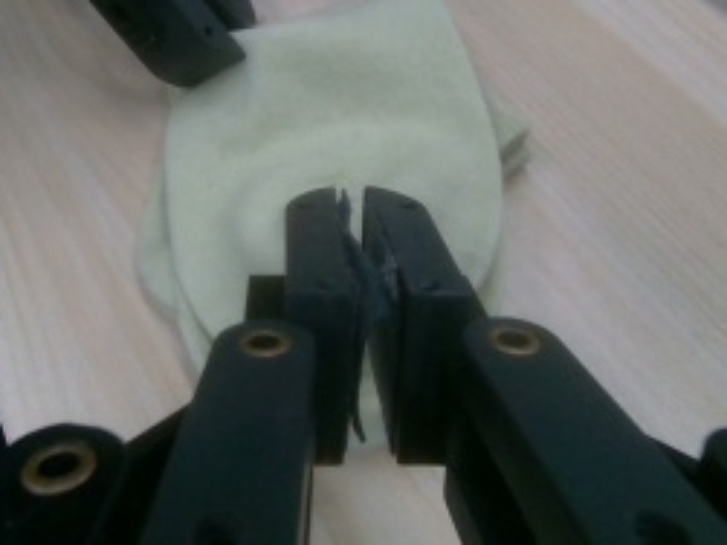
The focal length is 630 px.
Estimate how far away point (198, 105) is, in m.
0.169
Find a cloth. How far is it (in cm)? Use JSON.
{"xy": [349, 108], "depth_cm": 15.3}
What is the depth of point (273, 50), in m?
0.163
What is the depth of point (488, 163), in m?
0.146
